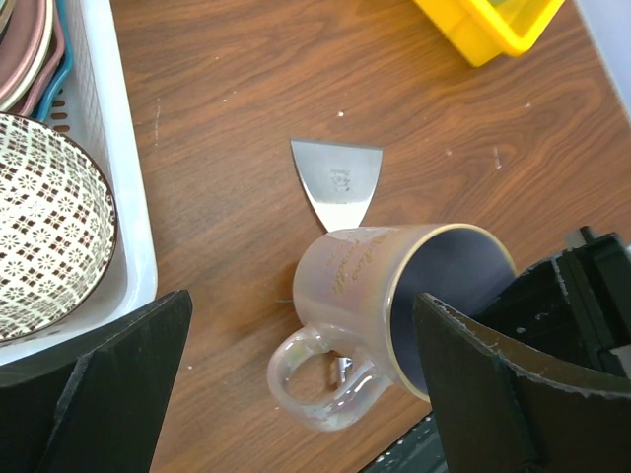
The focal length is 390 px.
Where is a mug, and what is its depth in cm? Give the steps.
Position in the image: (360, 278)
Edge pixels: (299, 420), (438, 225)
Apparent span = √((438 - 299)² + (420 - 225)²) = 239 px
Actual span ≈ 11.4 cm
Distance = focal length × actual span / apparent span = 390 × 11.4 / 239 = 18.6 cm
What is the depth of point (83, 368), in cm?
8.1
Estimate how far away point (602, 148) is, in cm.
46.6
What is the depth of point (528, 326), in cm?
17.3
